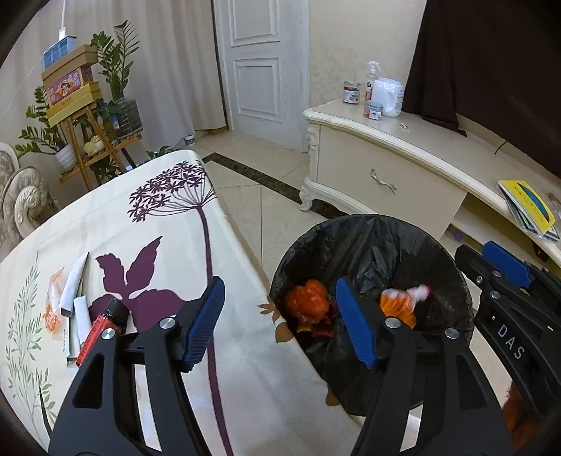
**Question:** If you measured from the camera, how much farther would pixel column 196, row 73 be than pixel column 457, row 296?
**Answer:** 120.0 cm

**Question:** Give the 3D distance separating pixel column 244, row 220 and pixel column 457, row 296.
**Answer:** 98.5 cm

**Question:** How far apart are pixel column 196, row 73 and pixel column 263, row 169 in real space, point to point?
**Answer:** 112.0 cm

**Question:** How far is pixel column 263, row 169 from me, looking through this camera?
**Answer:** 141.6 cm

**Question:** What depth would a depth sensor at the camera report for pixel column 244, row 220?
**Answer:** 109.1 cm

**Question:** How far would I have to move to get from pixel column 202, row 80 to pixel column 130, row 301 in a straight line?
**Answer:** 198.1 cm

